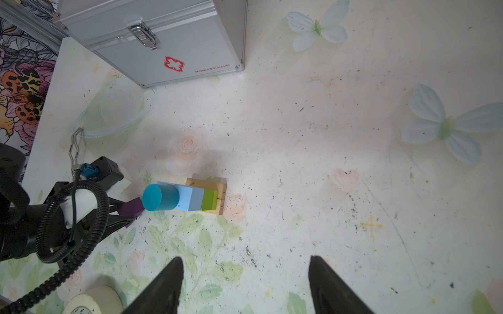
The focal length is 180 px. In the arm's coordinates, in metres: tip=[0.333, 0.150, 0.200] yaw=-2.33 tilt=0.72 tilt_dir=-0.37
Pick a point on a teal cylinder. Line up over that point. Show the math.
Teal cylinder: at (161, 196)
Where the gripper would land: (283, 225)
Error right in the image ≈ -0.123 m
Error up in the image ≈ 0.039 m
Image right, in the arm's axes = (cos(yaw), sin(yaw)) = (cos(-2.33), sin(-2.33)) = (-0.688, -0.725)
Image up, in the arm's axes = (-sin(yaw), cos(yaw)) = (0.725, -0.688)
Move = error right × image right + error up × image up = -0.123 × (-0.688, -0.725) + 0.039 × (0.725, -0.688) = (0.113, 0.062) m
Target = tip + move = (0.333, 0.150) + (0.113, 0.062) = (0.446, 0.212) m
Distance to move = √(0.113² + 0.062²) = 0.129 m
Lined up before the move (within 0.02 m)? 0.129 ≥ 0.02, so no
